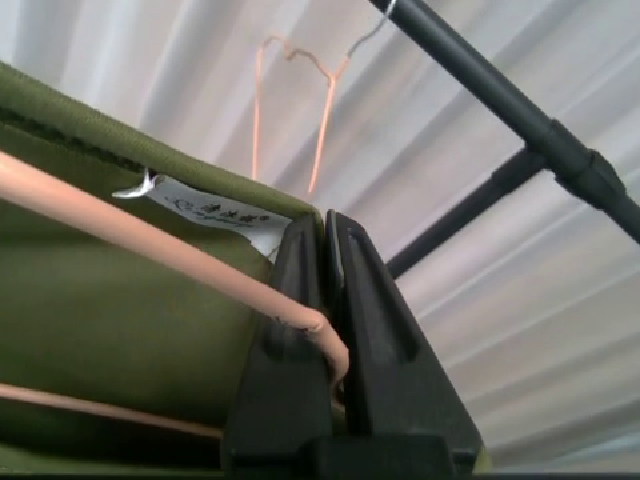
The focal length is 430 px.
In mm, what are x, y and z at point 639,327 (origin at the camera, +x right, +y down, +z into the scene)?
(850, 233, 1215)

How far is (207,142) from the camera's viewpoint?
1.268 meters

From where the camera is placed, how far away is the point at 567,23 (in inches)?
34.25

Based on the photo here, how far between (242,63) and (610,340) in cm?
126.0

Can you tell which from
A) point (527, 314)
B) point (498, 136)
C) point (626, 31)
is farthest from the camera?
point (527, 314)

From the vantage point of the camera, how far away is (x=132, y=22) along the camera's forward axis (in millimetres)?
1112

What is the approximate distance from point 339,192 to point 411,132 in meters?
0.250

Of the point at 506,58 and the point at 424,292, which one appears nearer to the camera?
the point at 506,58

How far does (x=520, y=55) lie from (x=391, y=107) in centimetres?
28.4

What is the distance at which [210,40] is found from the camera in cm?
109.1

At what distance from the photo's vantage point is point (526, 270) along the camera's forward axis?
3.950ft

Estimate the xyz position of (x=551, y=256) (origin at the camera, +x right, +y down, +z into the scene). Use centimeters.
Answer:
(59.6, 4.3, 116.4)

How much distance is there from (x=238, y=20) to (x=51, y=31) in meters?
0.590

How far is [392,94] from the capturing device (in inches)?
40.88

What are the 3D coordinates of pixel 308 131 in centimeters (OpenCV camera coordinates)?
(-3.2, -28.6, 114.4)

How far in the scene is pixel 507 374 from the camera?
1439mm

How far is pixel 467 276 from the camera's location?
49.60 inches

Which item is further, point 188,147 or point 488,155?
point 188,147

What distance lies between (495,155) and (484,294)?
421 millimetres

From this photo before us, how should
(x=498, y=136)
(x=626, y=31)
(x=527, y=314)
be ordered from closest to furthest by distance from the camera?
(x=626, y=31) < (x=498, y=136) < (x=527, y=314)

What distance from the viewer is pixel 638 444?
3.840 feet

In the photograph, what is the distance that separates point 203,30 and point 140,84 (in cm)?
27.5
